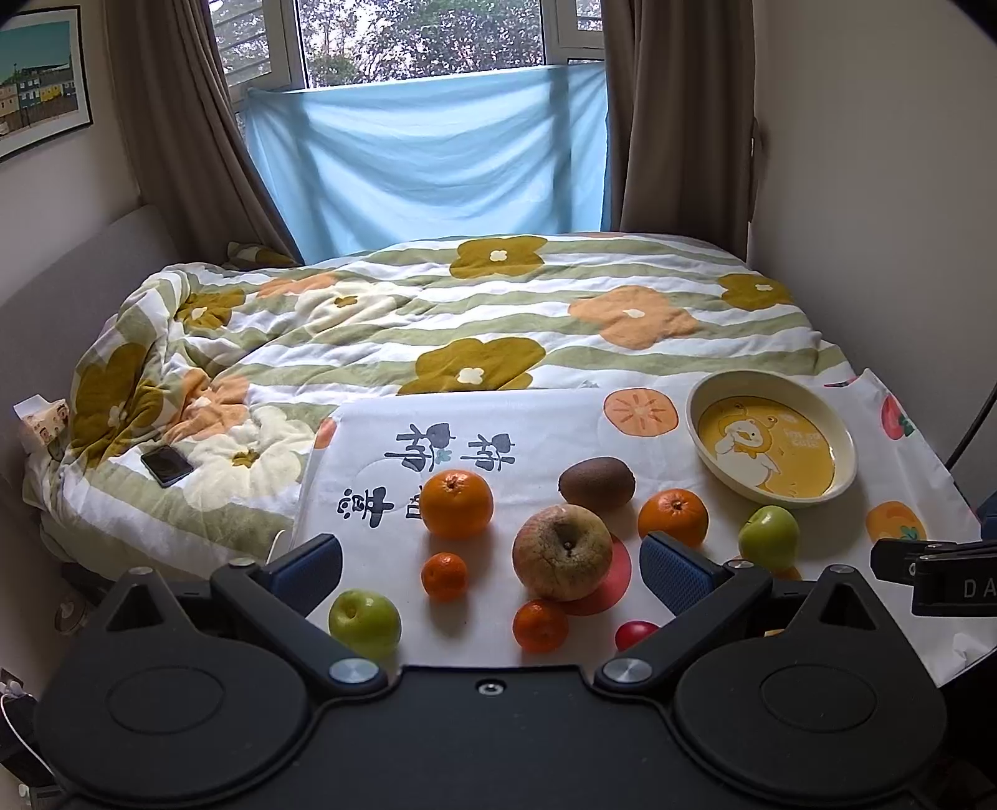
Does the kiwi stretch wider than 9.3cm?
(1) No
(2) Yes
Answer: (1)
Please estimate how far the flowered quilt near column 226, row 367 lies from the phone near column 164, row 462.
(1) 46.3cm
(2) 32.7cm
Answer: (2)
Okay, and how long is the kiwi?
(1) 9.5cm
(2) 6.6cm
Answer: (2)
